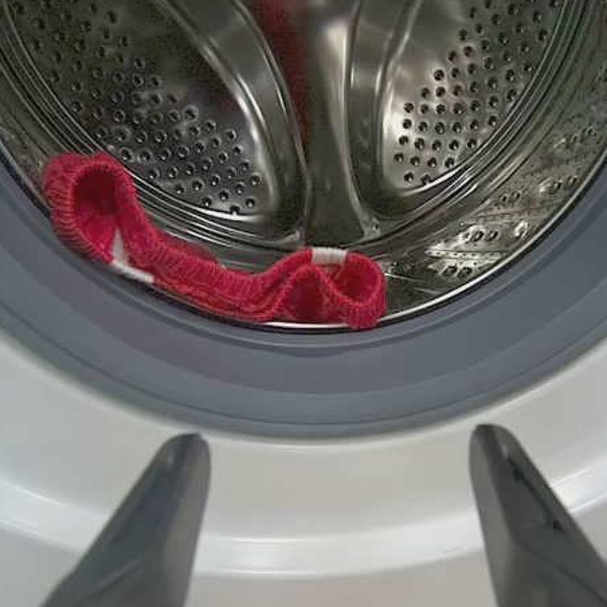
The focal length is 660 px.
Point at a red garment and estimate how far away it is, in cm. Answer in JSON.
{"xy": [321, 285], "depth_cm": 32.3}
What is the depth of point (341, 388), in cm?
28.7
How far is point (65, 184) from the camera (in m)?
0.27
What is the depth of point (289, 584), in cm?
32.6
